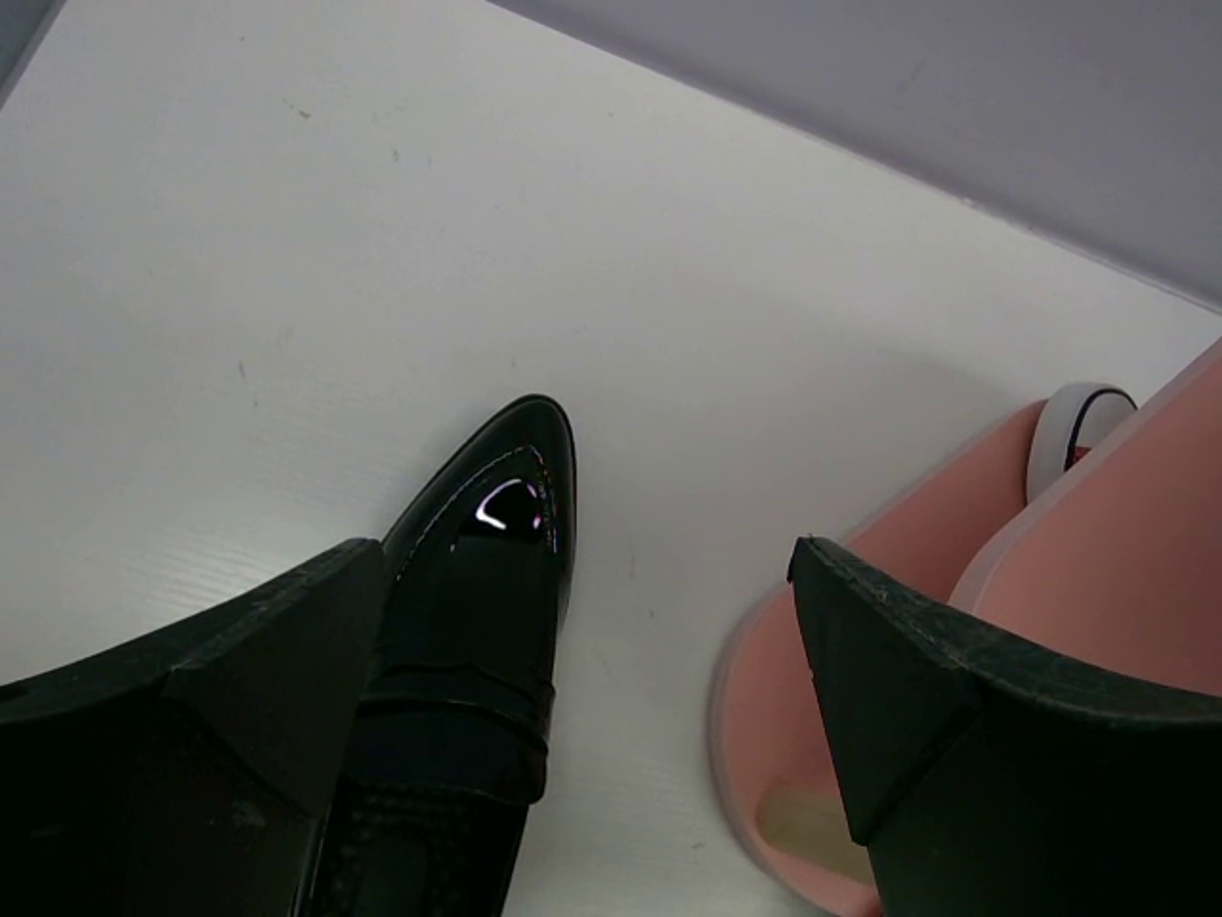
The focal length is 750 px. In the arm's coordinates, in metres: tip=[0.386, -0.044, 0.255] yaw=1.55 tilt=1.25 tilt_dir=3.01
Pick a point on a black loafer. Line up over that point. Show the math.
Black loafer: at (470, 669)
Spot straight below the gripper: (479, 642)
Gap right in the picture ≈ -0.004 m
Gap up in the picture ≈ -0.011 m
Picture right, in the arm's axes = (cos(yaw), sin(yaw)) = (cos(1.55), sin(1.55)) = (0.021, 1.000)
Picture up, in the arm's axes = (-sin(yaw), cos(yaw)) = (-1.000, 0.021)
Move = gap right × picture right + gap up × picture up = -0.004 × (0.021, 1.000) + (-0.011) × (-1.000, 0.021) = (0.011, -0.004) m
New position = tip + move = (0.386, -0.044) + (0.011, -0.004) = (0.397, -0.048) m
Distance to move = √(0.011² + (-0.004)²) = 0.012 m
Already lined up (within 0.02 m)? 0.012 < 0.02, so yes
